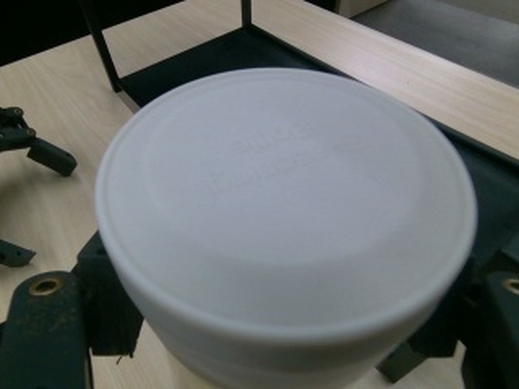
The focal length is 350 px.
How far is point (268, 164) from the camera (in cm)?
7.6
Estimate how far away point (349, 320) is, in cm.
5.5
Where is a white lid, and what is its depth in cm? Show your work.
Location: (286, 200)
Edges: (96, 204), (474, 204)
Size in the image = 474 - 96 = 378 px
Actual size ≈ 7.4 cm
Depth = focal length · actual size / size in the image = 350 · 7.4 / 378 = 6.9 cm
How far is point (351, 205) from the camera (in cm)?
6.9
